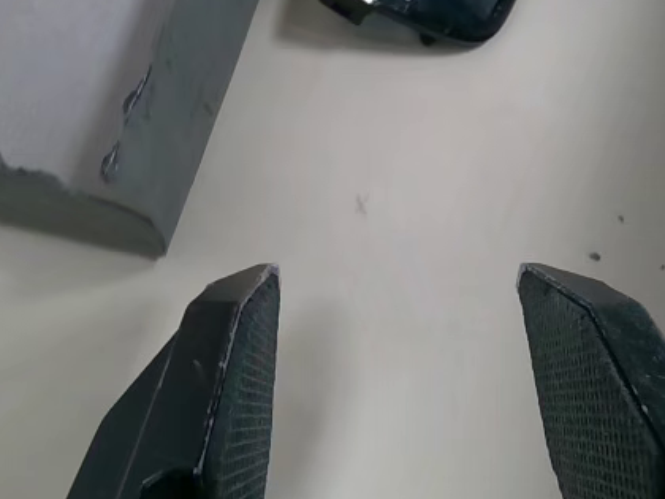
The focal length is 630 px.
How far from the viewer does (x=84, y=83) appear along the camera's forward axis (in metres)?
0.165

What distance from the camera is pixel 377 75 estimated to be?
0.174 metres

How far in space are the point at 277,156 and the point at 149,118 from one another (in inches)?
1.64

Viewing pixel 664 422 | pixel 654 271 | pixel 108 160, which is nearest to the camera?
pixel 664 422

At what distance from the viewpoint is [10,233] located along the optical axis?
154mm

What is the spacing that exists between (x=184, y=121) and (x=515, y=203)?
0.086 m

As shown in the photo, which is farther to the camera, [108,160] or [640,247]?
[640,247]

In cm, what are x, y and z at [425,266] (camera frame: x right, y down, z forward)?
(2.3, 0.4, 15.4)

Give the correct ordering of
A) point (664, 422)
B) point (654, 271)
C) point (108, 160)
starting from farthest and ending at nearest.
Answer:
point (654, 271), point (108, 160), point (664, 422)

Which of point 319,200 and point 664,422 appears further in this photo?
point 319,200

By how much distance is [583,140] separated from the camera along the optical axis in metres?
0.168

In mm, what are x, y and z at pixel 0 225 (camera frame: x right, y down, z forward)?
(-82, -6, 155)

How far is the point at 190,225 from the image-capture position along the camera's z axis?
6.15 inches

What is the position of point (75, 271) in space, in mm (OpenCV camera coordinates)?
(-62, 5, 151)

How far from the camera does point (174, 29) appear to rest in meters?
0.135

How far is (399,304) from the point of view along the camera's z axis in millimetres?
150

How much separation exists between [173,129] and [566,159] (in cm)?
10.2

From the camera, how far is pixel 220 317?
0.078 m

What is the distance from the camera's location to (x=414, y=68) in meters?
0.175

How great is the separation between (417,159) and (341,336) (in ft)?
0.171

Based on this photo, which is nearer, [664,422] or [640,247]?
[664,422]

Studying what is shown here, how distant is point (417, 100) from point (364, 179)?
0.095 feet

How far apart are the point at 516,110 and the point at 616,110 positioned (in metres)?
0.029
